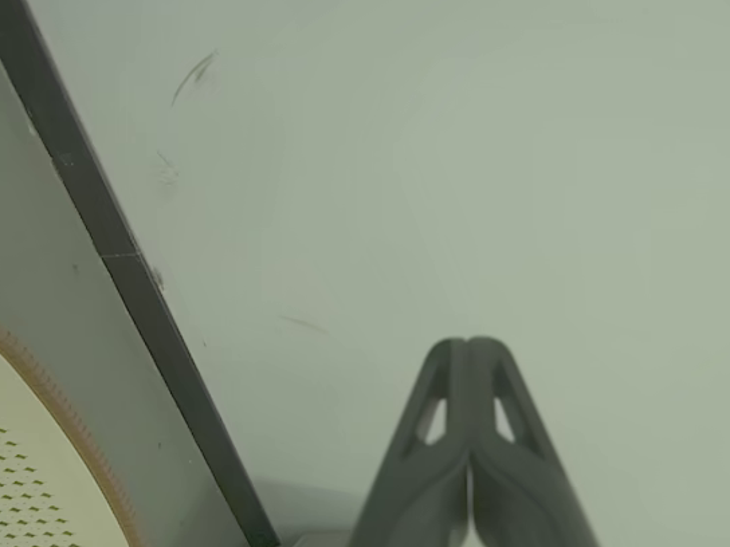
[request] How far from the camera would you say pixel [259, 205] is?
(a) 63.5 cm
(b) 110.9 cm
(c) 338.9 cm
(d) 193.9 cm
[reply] a
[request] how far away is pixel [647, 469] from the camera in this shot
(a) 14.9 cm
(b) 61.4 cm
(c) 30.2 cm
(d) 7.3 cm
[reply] b
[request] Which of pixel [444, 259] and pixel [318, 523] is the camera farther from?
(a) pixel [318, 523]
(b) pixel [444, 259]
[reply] a
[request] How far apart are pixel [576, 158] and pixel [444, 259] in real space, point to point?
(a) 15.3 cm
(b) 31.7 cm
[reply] a
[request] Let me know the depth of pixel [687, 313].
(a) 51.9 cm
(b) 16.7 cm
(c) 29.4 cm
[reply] a
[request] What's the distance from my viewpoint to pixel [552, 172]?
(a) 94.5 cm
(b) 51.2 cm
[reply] b
